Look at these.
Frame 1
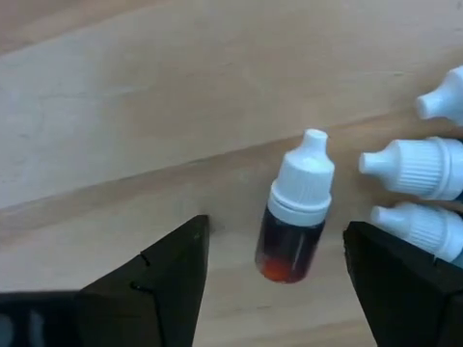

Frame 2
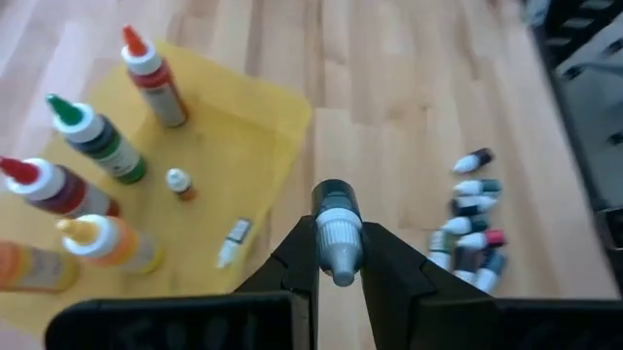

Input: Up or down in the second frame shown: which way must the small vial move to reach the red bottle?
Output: up
